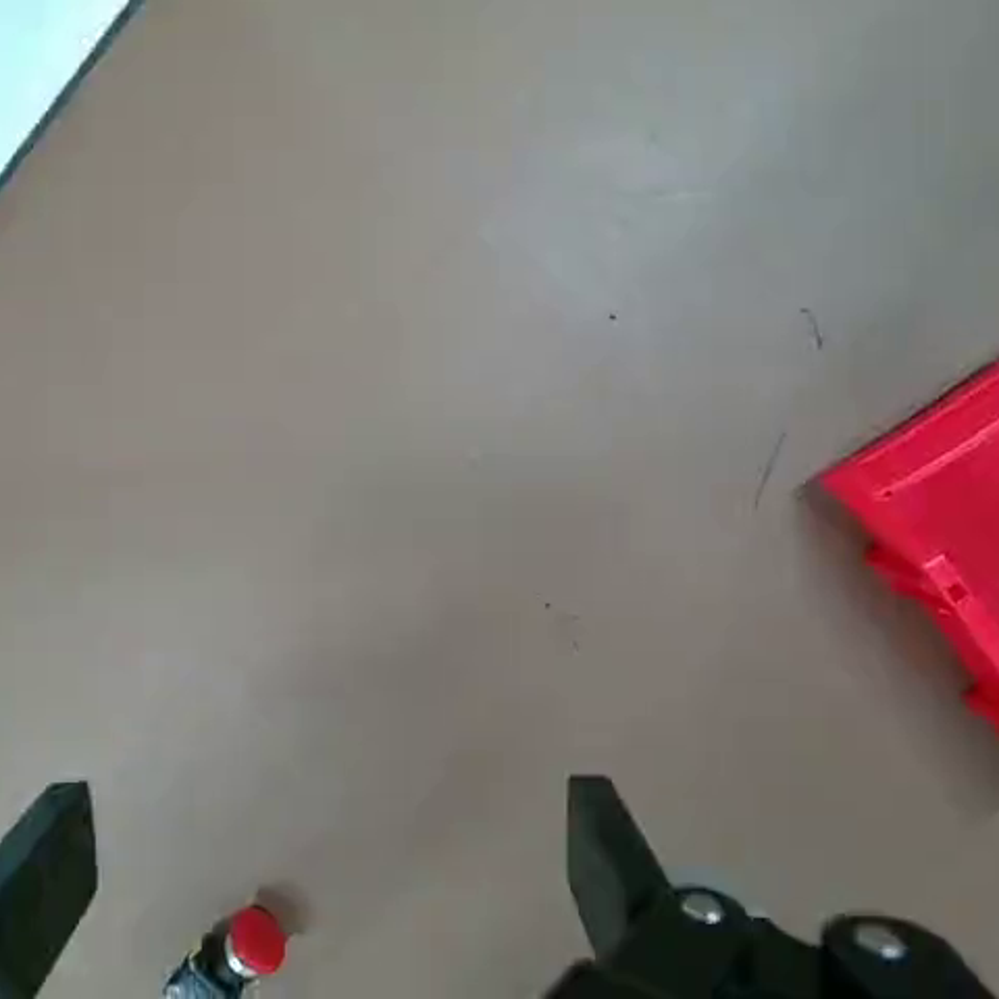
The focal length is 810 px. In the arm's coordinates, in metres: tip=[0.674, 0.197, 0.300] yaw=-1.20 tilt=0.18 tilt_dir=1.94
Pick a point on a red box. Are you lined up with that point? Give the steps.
Red box: pixel (945, 494)
Going straight down, the gripper lands at: (465, 542)
Error right in the image ≈ 0.228 m
Error up in the image ≈ 0.029 m
Image right, in the arm's axes = (cos(yaw), sin(yaw)) = (cos(-1.20), sin(-1.20)) = (0.362, -0.932)
Image up, in the arm's axes = (-sin(yaw), cos(yaw)) = (0.932, 0.362)
Move = error right × image right + error up × image up = 0.228 × (0.362, -0.932) + 0.029 × (0.932, 0.362) = (0.110, -0.202) m
Target = tip + move = (0.674, 0.197) + (0.110, -0.202) = (0.784, -0.005) m
Length of the move = √(0.110² + (-0.202)²) = 0.230 m
Lined up (within 0.02 m)? 0.230 ≥ 0.02, so no
